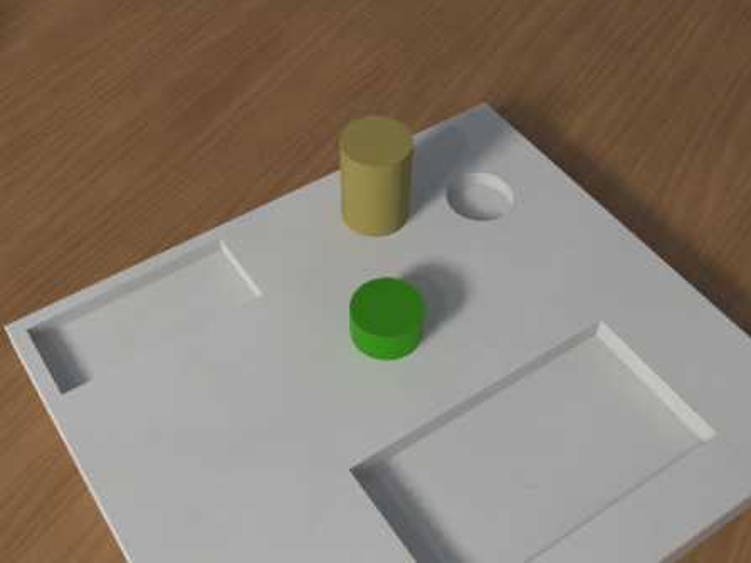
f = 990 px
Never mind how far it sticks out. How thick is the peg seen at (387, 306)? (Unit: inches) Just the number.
1
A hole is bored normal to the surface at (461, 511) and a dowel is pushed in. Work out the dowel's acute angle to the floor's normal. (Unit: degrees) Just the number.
0
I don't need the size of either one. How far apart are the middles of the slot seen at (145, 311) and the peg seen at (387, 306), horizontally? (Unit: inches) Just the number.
3
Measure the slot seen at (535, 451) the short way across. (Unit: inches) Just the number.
2
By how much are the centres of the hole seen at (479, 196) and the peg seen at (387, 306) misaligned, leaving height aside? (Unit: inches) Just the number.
3
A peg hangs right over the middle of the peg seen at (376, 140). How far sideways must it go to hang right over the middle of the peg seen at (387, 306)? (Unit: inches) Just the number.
2
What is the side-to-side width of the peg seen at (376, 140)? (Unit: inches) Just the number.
1
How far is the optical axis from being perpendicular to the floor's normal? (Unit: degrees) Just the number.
51
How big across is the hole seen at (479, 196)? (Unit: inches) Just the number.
1
